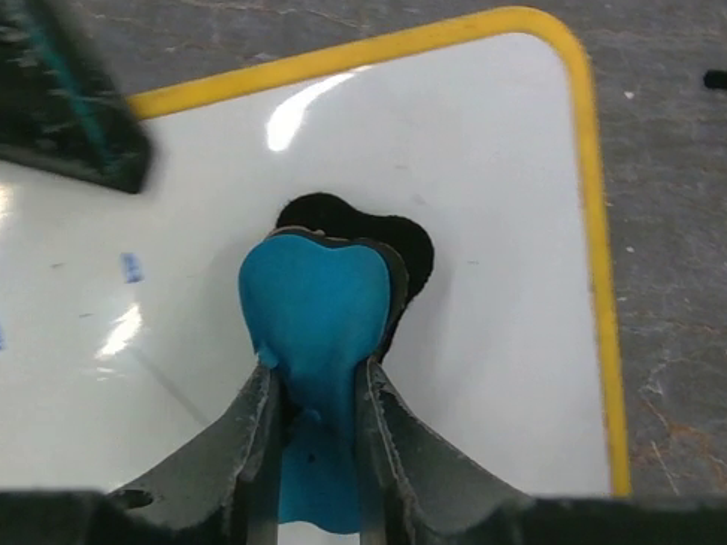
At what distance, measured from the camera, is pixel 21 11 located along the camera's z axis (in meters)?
0.120

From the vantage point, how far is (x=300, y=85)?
15.2 centimetres

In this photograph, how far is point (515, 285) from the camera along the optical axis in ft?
0.581

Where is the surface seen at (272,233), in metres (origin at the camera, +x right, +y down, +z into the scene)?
(-0.021, -0.009, 0.145)

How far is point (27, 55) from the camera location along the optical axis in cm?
12.3

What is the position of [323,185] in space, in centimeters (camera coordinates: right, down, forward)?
(-1.0, -2.1, 15.8)

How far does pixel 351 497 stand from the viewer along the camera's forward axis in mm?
140

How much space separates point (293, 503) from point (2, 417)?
0.076m

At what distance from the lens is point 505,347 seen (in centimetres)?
18.1

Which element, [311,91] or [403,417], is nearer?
[403,417]

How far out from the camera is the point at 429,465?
87 mm

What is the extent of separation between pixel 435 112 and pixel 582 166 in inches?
1.70

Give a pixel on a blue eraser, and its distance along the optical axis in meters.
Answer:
[317,302], 0.135 meters

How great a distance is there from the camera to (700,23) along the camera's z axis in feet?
1.266

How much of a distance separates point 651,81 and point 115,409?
332 millimetres

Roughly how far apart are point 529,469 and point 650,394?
11.7 centimetres

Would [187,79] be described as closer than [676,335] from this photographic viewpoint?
No

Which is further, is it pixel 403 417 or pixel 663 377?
pixel 663 377
